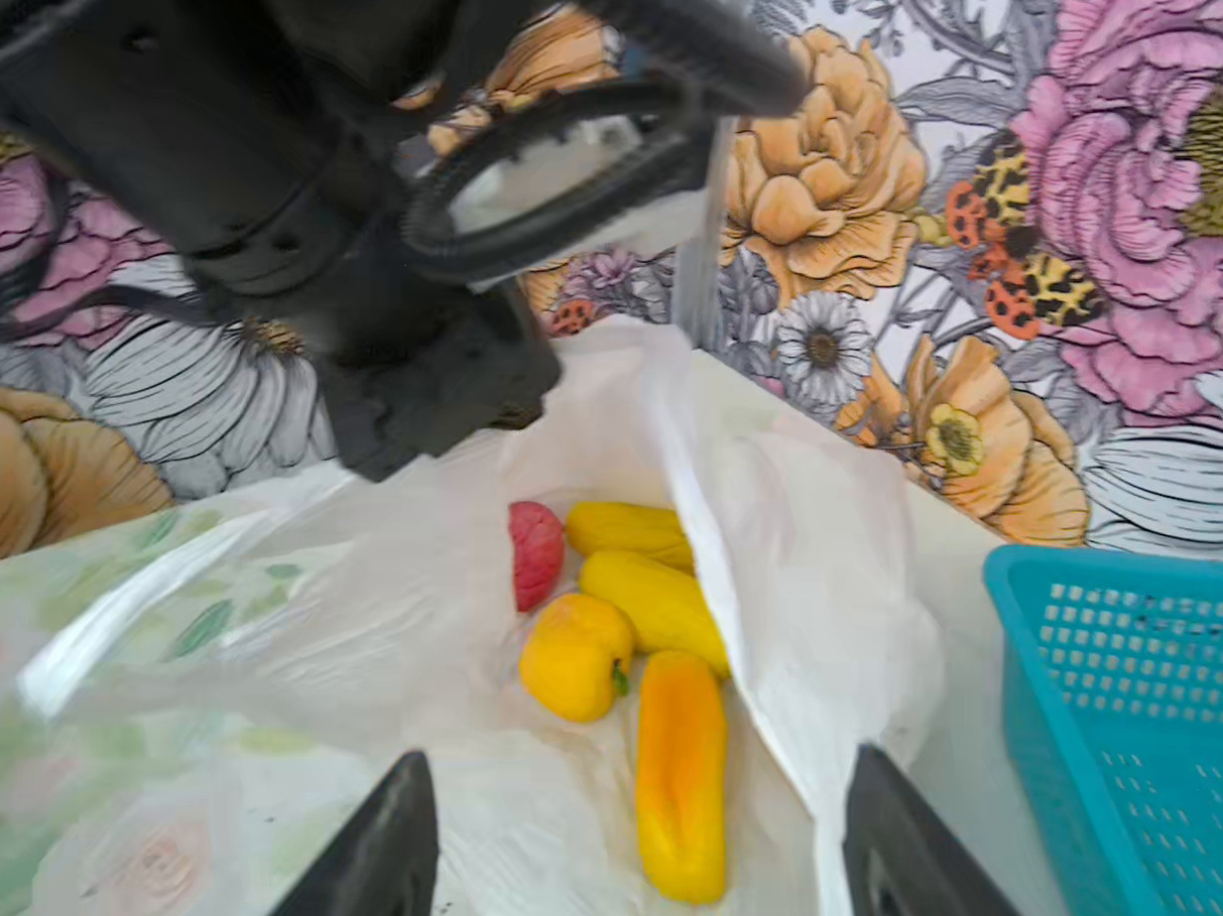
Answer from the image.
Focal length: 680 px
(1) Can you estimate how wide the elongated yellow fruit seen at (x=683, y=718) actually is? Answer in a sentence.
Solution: To fit around the elongated yellow fruit seen at (x=683, y=718), the fingers should spread 4.4cm.
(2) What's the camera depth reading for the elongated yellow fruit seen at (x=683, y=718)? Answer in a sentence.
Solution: From the look of it, the elongated yellow fruit seen at (x=683, y=718) is 37.1cm from the camera.
